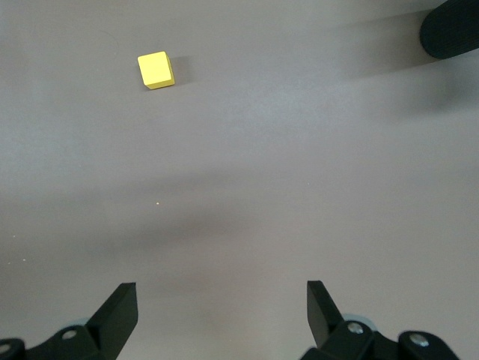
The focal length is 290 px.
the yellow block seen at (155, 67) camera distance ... 50 cm.
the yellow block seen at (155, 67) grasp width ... 5 cm.
